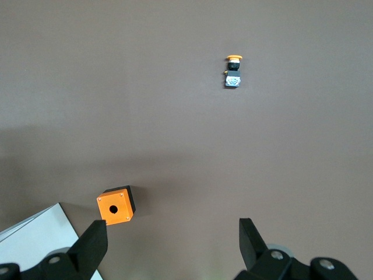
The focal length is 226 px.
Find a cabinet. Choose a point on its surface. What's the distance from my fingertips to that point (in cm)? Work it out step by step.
Where the fingertips would meet: pixel (172, 222), depth ≈ 16.4 cm
Cabinet: pixel (117, 205), depth ≈ 57.2 cm
Ahead = object depth - fingertip depth = 57.2 - 16.4 = 40.8 cm
Right of the fingertips ≈ -17.0 cm
Down from the fingertips ≈ 10.3 cm
Total distance = √(ahead² + right² + down²) = √(40.8² + (-17.0)² + 10.3²) = 45.4 cm
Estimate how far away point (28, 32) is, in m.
0.59
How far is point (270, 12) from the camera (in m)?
0.57
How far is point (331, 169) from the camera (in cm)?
62.2
